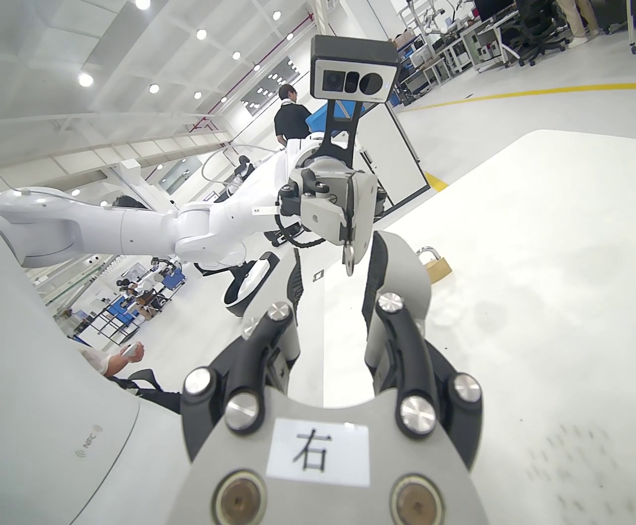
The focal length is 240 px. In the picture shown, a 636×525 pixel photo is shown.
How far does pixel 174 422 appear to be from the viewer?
0.356m

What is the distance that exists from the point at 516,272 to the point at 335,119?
0.961 ft

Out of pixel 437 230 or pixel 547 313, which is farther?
pixel 437 230

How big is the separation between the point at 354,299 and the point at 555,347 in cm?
31.1

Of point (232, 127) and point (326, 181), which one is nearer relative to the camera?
point (326, 181)

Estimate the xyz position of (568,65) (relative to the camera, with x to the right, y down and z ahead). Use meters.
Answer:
(2.579, -1.849, 2.164)

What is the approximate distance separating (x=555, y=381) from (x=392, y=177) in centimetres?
214.1

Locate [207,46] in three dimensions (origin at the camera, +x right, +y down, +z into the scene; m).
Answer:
(-2.094, -3.677, 4.178)

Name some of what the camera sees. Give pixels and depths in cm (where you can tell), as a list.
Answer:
- small silver key (351,258)
- brass padlock (437,266): 36.2 cm

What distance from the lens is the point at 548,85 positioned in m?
2.138

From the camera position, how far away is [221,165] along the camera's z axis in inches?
226.55

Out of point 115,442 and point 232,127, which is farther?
point 232,127

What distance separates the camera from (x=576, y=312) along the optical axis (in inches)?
8.51

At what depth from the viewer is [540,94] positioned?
6.920 feet

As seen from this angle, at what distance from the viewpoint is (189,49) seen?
12.921 ft

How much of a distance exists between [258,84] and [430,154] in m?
5.040

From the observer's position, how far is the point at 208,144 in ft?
20.181

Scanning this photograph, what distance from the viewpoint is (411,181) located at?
7.125 ft
